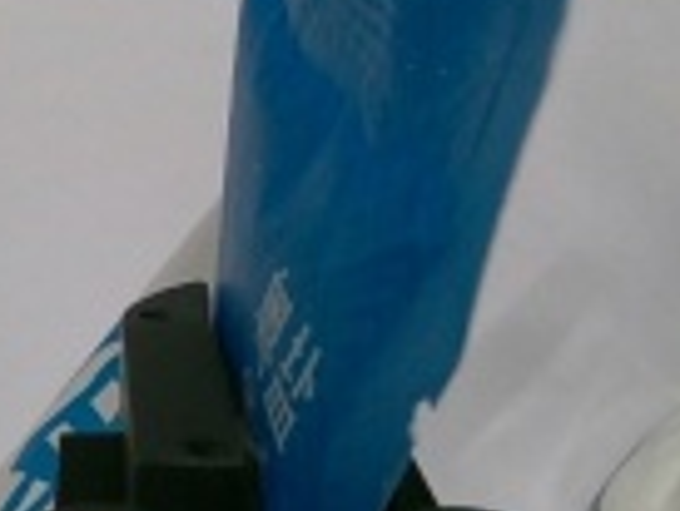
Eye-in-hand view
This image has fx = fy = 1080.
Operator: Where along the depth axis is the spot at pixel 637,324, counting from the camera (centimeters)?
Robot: 36.6
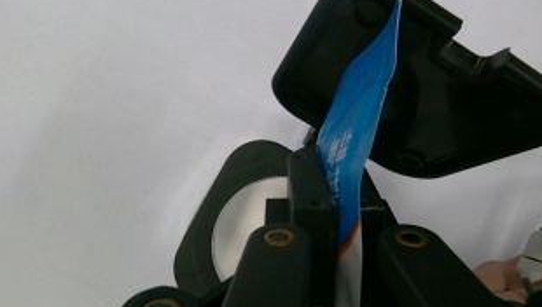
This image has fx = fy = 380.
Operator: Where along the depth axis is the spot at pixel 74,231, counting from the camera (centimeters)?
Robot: 22.1
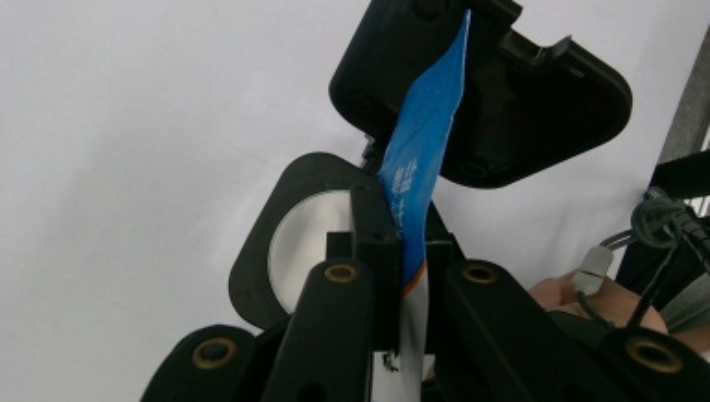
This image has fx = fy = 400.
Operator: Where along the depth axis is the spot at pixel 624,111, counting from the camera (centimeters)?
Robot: 9.8
